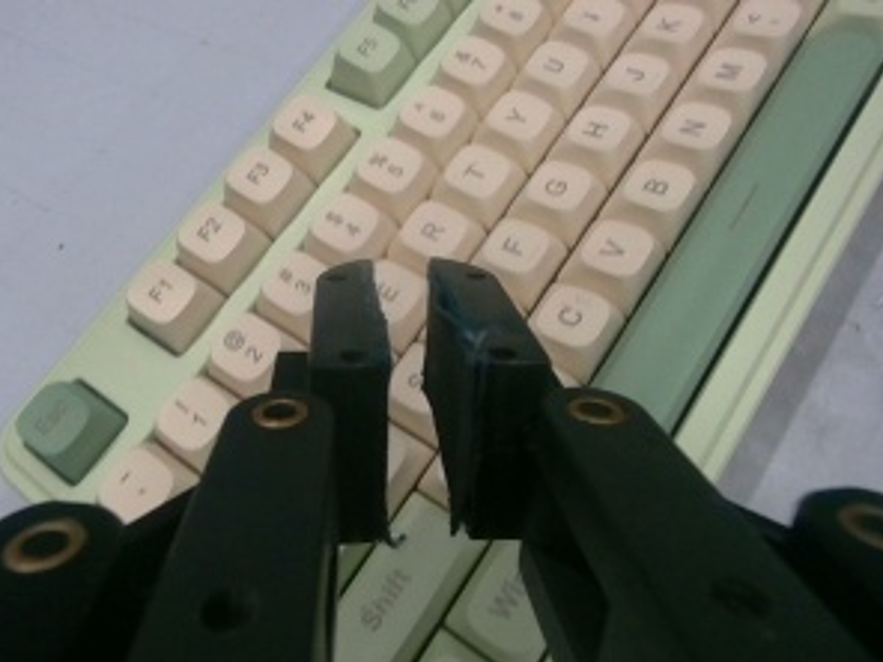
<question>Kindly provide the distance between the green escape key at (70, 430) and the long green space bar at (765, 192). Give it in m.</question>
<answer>0.160</answer>
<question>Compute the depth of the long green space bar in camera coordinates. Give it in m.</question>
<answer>0.138</answer>
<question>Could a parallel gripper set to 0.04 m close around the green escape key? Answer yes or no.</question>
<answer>Yes.</answer>
